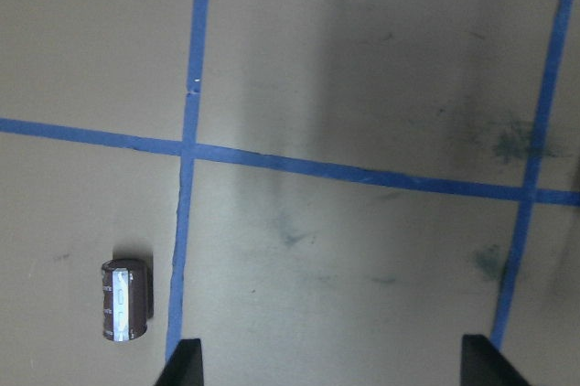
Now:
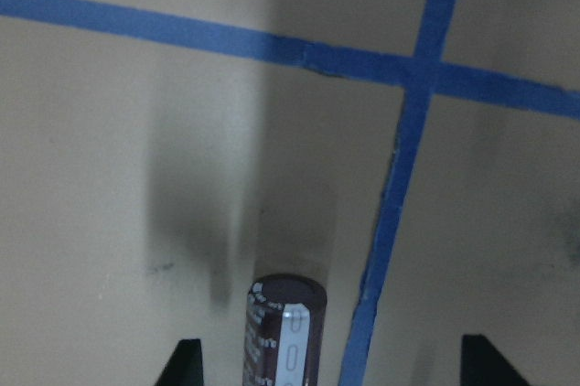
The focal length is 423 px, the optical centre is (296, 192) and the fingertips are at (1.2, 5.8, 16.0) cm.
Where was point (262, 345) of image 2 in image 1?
[105, 290]
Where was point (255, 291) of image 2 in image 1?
[105, 263]
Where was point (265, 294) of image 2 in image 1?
[109, 264]
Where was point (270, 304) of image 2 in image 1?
[109, 268]
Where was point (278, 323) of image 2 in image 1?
[111, 277]
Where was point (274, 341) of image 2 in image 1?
[110, 287]
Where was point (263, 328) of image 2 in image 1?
[105, 281]
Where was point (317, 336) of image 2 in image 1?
[140, 287]
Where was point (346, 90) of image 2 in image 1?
[151, 158]
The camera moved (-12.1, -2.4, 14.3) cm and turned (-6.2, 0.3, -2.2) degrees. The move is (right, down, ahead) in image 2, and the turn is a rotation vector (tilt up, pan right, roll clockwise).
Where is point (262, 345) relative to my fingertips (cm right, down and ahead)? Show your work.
Same point in image 1: (105, 290)
Lens distortion: small
Corrected for the turn = (105, 290) rotated by (6.2, -0.3, 2.2) degrees = (103, 236)
Shift in x = 103 - 262 = -159 px
Pixels from centre = 103 - 296 = -193 px
Depth = (focal length × move right - pixels from centre × move ahead) / shift = (423 × (-12.1) - (-193) × 14.3) / (-159) = (-5118.3 - (-2759.9)) / (-159) = -2358.4 / (-159) = 14.8 cm
Right of the camera = (x - centre x) × depth / focal length = (262 - 296) × 14.8 / 423 = -1.2 cm
Down from the camera = (y - centre y) × depth / focal length = (345 - 192) × 14.8 / 423 = 5.4 cm
Offset = (right, down, depth) - fingertips = (-1.2, 5.4, 14.8) - (1.2, 5.8, 16.0) = (-2.4, -0.4, -1.2) cm
Between the fingers? maybe
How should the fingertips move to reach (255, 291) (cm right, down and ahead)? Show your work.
Same point in image 1: (105, 263)
Lens distortion: small
Corrected for the turn = (105, 263) rotated by (6.2, -0.3, 2.2) degrees = (103, 209)
Shift in x = 103 - 255 = -152 px
Pixels from centre = 103 - 296 = -193 px
Depth = (focal length × move right - pixels from centre × move ahead) / shift = (423 × (-12.1) - (-193) × 14.3) / (-152) = (-5118.3 - (-2759.9)) / (-152) = -2358.4 / (-152) = 15.5 cm
Right of the camera = (x - centre x) × depth / focal length = (255 - 296) × 15.5 / 423 = -1.5 cm
Down from the camera = (y - centre y) × depth / focal length = (291 - 192) × 15.5 / 423 = 3.6 cm
Offset = (right, down, depth) - fingertips = (-1.5, 3.6, 15.5) - (1.2, 5.8, 16.0) = (-2.7, -2.2, -0.5) cm
Between the fingers? no
